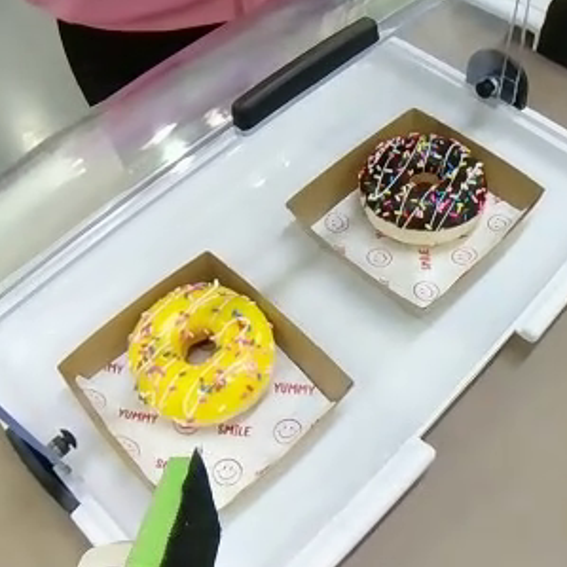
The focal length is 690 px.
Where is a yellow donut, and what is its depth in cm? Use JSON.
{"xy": [209, 393], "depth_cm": 39.5}
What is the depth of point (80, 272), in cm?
48.0
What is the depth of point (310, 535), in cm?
37.5
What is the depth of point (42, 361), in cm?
43.4
